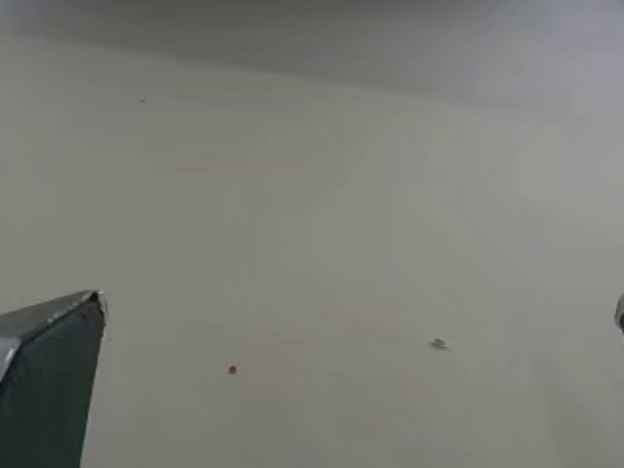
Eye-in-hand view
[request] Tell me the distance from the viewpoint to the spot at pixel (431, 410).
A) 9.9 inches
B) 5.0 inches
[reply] B)
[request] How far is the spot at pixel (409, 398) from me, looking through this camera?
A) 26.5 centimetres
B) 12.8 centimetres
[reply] B)
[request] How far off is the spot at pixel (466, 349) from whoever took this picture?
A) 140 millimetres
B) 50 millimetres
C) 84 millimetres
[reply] A)
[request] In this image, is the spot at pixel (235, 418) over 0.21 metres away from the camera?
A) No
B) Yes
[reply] A)
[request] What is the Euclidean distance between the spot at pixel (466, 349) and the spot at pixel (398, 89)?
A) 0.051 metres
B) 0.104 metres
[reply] B)
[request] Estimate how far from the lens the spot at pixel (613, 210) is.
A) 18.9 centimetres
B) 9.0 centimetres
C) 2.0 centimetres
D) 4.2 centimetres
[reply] A)
